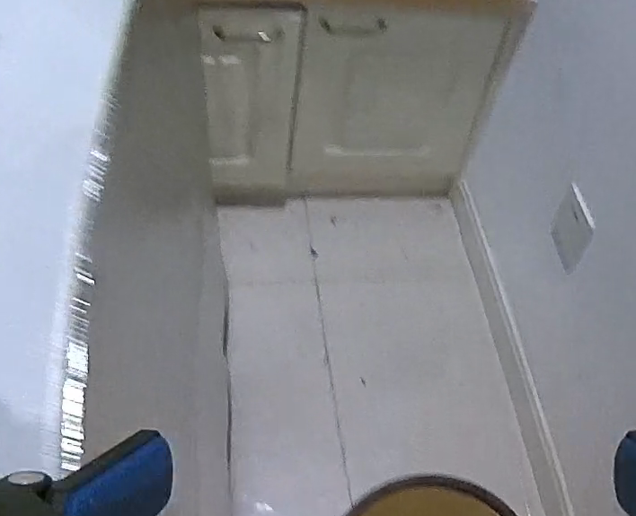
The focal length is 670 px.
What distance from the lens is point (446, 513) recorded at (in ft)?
2.616

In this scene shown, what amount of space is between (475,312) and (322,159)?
0.412 meters

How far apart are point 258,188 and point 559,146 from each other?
0.595 meters

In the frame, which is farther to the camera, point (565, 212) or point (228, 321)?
point (228, 321)

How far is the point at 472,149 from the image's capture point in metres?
1.299

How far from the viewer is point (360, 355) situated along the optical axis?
1156 millimetres

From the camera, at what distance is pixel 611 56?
80.9cm

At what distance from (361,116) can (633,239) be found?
0.578 meters

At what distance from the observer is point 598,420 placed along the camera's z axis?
2.839ft

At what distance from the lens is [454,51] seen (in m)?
1.103

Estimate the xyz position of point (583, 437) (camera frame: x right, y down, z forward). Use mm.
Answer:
(387, 265, 908)

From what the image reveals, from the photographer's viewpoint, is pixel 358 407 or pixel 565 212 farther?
pixel 358 407

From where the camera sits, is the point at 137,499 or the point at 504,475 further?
the point at 504,475

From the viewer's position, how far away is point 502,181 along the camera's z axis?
1176 millimetres

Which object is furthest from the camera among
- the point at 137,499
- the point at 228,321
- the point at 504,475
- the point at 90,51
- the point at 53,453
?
the point at 228,321

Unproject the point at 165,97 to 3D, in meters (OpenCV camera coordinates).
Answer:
(-0.139, -0.145, 0.586)

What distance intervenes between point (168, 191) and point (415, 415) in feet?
2.205

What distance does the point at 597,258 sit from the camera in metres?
0.872

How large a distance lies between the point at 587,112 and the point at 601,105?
4.0cm

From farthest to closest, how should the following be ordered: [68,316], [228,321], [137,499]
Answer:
[228,321] > [68,316] > [137,499]

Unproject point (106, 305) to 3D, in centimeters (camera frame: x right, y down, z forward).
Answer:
(-10.6, 2.3, 32.3)

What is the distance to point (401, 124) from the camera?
1.232m

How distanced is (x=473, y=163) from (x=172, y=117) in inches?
31.53
